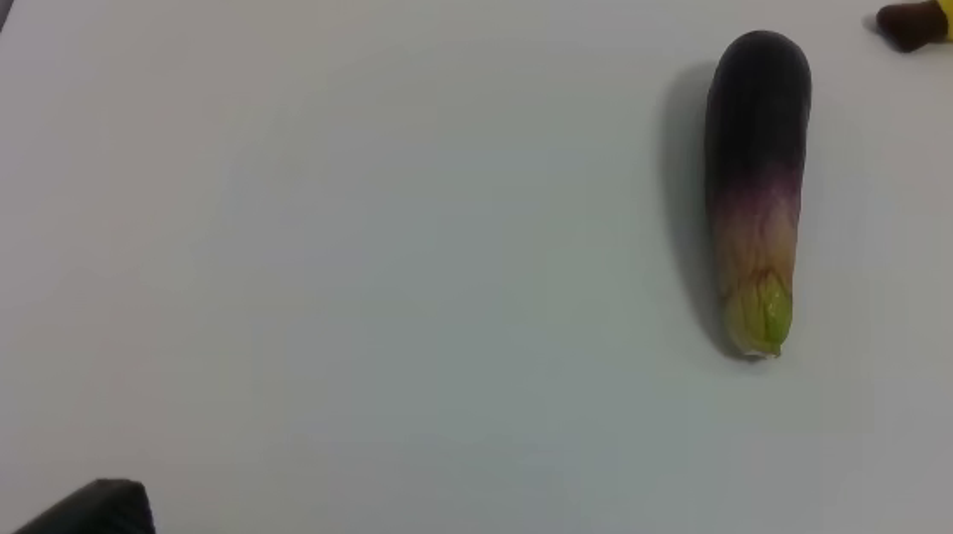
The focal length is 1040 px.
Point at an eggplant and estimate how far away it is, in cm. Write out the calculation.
Pixel: (760, 91)
Edge pixels: (706, 189), (799, 197)
Apparent span = √((799 - 706)² + (197 - 189)²) = 93 px
Physical span ≈ 3.8 cm
Depth = focal length · physical span / apparent span = 1040 · 3.8 / 93 = 42.5 cm
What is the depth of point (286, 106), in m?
0.476
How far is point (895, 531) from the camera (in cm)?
37.6
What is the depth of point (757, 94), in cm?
43.4
